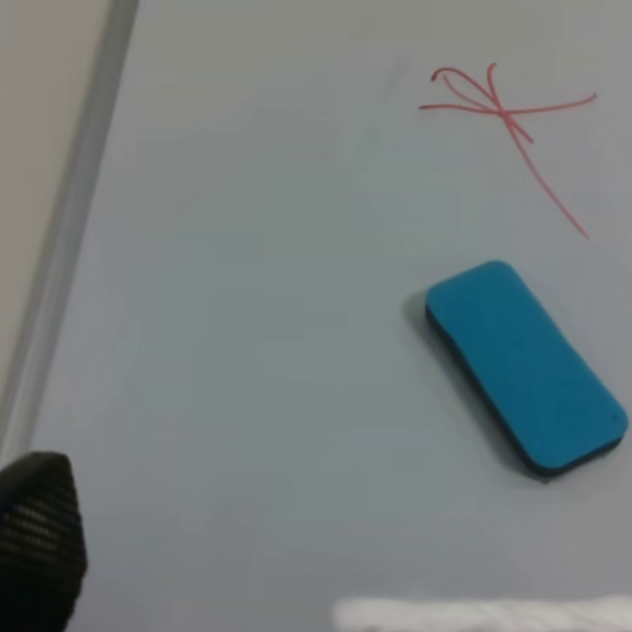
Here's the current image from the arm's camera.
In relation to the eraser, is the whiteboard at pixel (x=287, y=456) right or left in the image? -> Left.
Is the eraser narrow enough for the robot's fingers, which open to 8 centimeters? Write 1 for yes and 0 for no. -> 1
